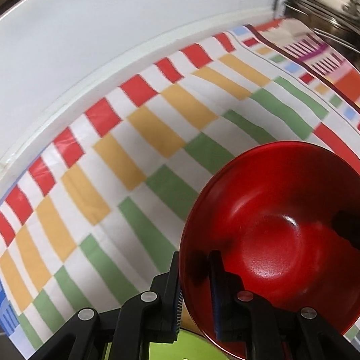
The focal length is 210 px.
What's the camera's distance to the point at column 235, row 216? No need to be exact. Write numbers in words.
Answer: Twelve centimetres
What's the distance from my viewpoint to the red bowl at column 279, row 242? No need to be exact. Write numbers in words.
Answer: Thirteen centimetres
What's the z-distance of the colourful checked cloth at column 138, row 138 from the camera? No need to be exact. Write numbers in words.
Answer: Twenty-nine centimetres
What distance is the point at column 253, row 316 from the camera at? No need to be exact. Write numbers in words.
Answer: Six centimetres
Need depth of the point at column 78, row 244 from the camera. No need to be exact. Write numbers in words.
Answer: Twenty-five centimetres
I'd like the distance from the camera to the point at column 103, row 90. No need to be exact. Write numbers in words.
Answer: Thirty-one centimetres
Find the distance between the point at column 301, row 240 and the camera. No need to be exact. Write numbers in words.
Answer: Twelve centimetres
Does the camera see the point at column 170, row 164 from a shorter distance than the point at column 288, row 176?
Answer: No
